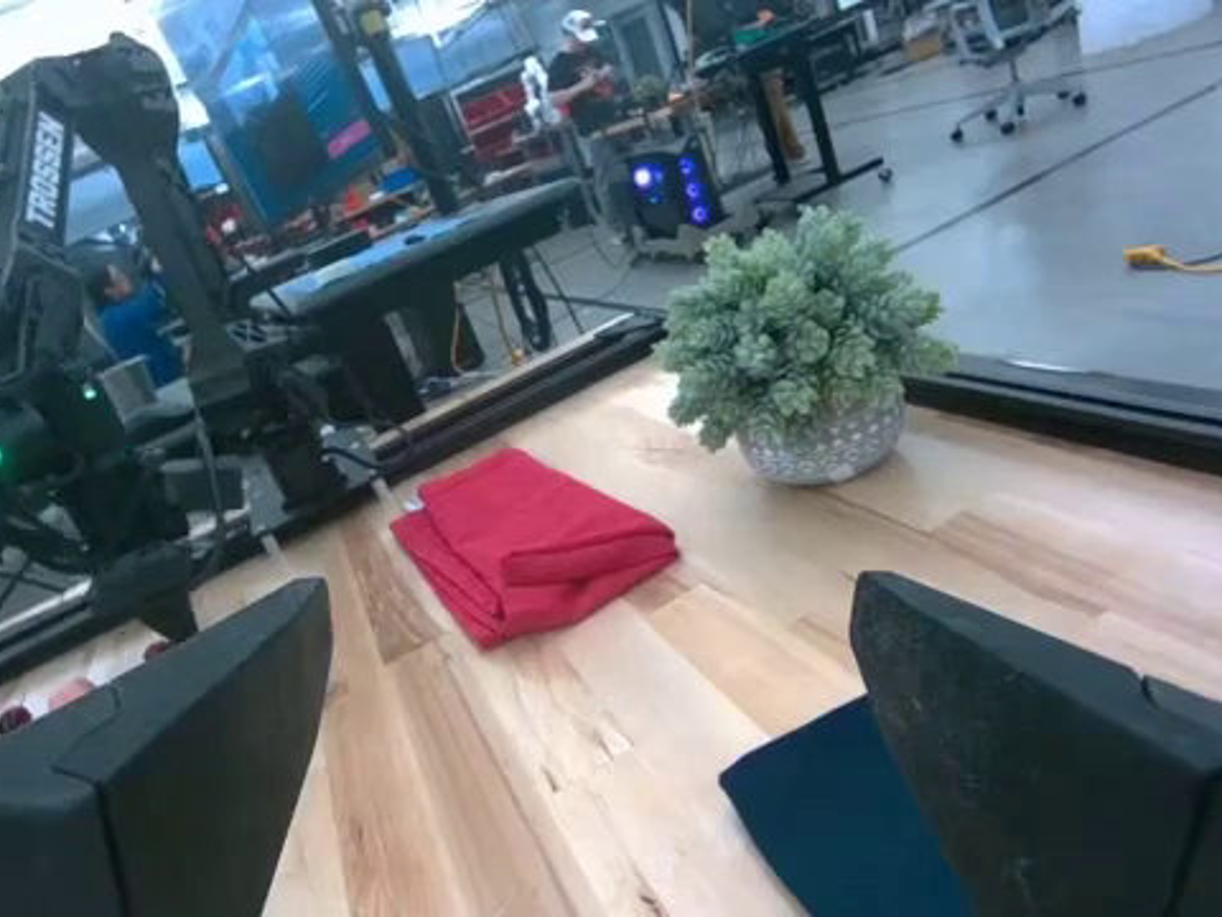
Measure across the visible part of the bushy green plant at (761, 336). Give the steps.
Physical span ≈ 13.0 cm
Opposite edges: (668, 366), (918, 287)
Span in pixels = √((918 − 668)² + (366 − 287)²) = 262 px
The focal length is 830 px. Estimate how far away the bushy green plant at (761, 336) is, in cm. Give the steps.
Depth = focal length × physical span ÷ span in pixels = 830 × 13.0 ÷ 262 = 41.2 cm
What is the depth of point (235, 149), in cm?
142.5
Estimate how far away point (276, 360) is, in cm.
70.5
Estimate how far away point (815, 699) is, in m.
0.332
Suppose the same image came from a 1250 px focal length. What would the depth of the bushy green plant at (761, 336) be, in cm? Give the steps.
Depth = focal length × physical span ÷ span in pixels = 1250 × 13.0 ÷ 262 = 62.0 cm
